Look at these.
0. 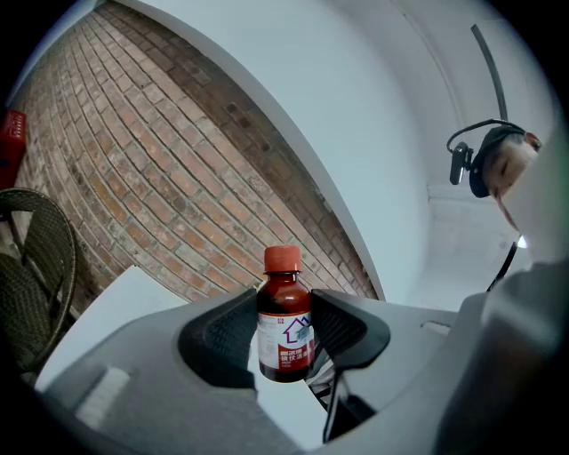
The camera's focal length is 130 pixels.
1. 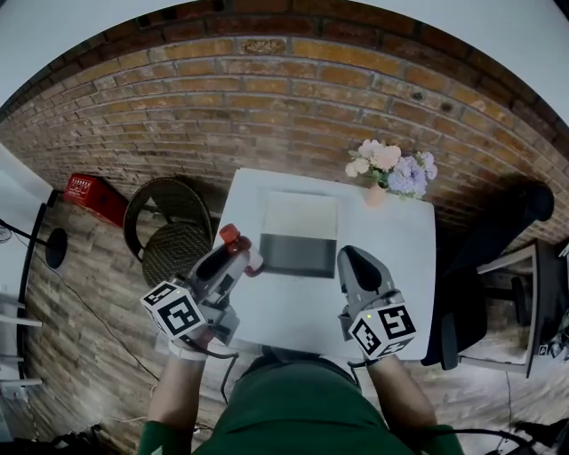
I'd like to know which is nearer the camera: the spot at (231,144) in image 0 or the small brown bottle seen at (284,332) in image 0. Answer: small brown bottle seen at (284,332) in image 0
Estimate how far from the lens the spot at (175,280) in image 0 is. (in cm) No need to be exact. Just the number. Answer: 39
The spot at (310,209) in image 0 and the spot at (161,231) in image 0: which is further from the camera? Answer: spot at (310,209) in image 0
